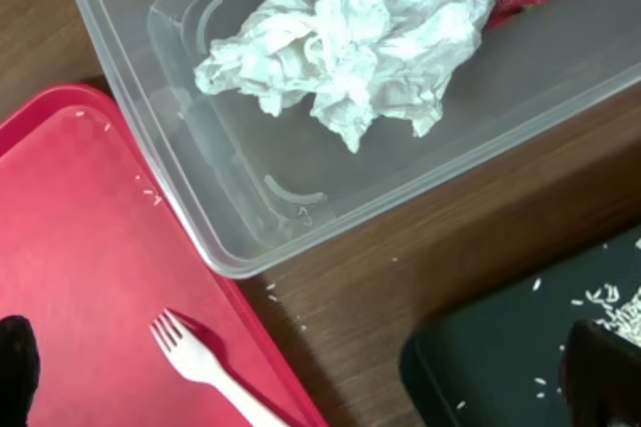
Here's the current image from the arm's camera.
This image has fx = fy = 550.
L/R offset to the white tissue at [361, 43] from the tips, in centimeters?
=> 3 centimeters to the right or so.
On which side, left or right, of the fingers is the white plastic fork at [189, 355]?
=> Going by the photo, left.
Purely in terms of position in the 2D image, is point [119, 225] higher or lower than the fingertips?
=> In the 2D image, point [119, 225] appears higher than the fingertips.
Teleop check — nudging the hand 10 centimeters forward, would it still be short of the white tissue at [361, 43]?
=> yes
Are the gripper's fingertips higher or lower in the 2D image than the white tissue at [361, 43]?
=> In the 2D image, the gripper's fingertips appear lower than the white tissue at [361, 43].
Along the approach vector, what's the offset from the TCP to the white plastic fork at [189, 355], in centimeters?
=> It's 19 centimeters.
